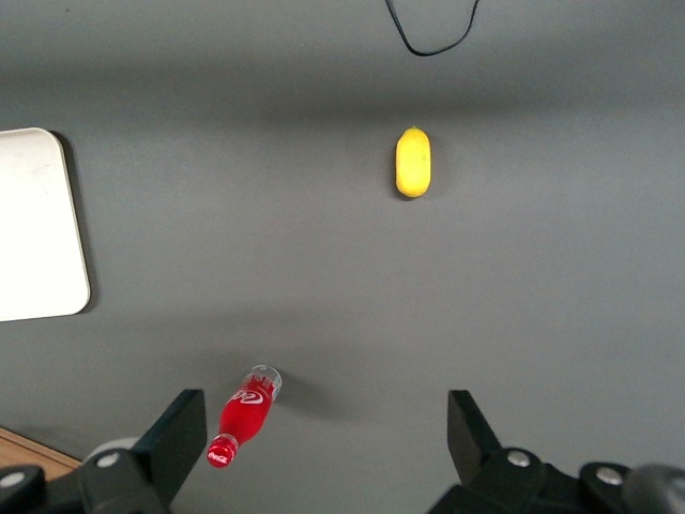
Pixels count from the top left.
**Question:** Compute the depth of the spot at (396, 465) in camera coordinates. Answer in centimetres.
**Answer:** 62.7

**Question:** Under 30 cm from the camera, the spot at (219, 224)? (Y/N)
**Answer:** N

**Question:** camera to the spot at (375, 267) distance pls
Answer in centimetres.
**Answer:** 57.9

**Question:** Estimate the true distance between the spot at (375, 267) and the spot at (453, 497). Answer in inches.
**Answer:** 19.4

